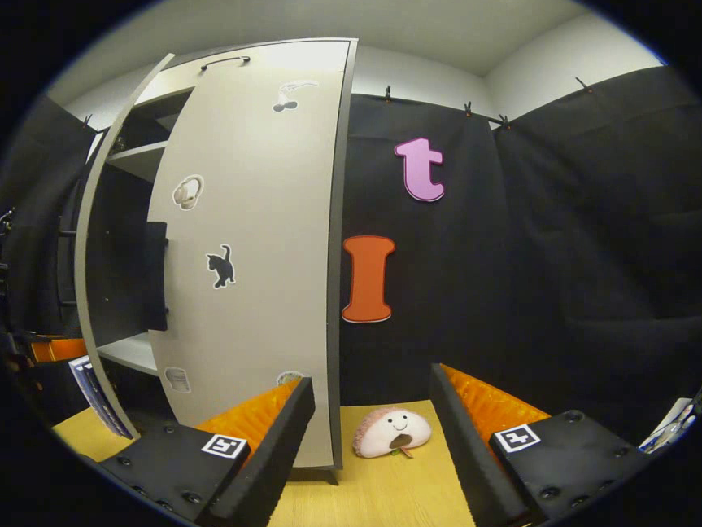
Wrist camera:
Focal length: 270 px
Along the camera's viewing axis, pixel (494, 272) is 88.1 centimeters out.
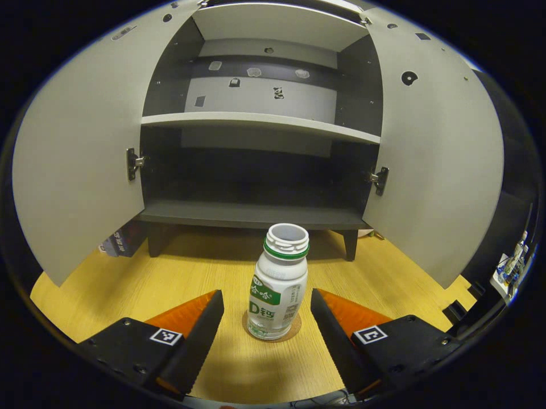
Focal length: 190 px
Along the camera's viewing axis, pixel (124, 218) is 21.8 centimeters out.
